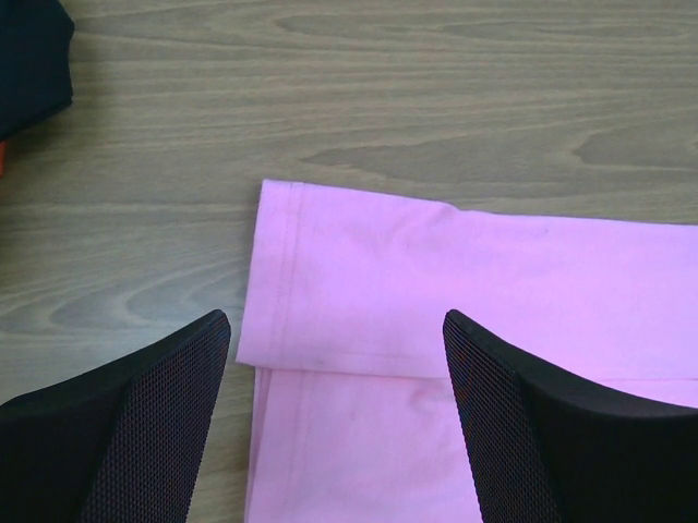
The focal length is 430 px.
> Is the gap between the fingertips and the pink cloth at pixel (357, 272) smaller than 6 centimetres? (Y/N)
N
